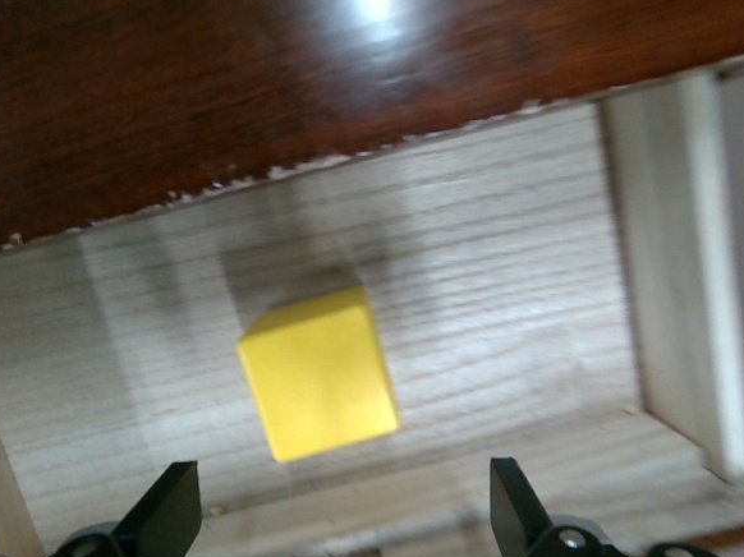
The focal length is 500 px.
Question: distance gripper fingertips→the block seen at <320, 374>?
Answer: 3.2 cm

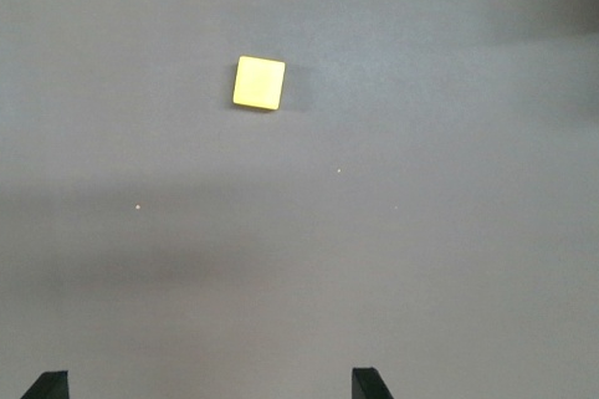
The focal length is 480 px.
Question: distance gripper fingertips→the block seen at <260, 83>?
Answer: 41.0 cm

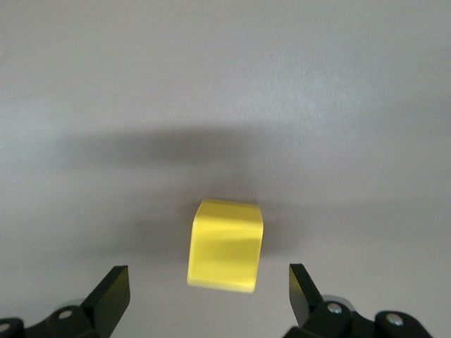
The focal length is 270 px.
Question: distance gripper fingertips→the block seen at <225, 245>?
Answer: 3.0 cm

